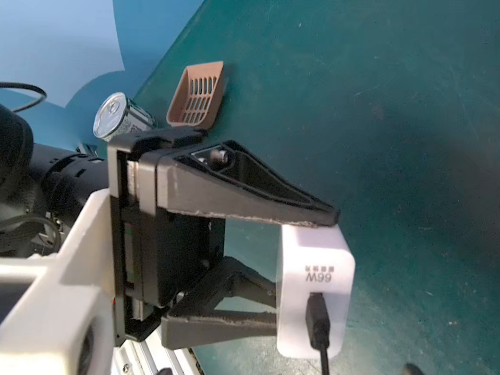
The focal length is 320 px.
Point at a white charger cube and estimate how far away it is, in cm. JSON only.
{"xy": [316, 259], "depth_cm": 12.8}
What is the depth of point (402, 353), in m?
0.267
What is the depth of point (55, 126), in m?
0.628
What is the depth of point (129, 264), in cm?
15.7
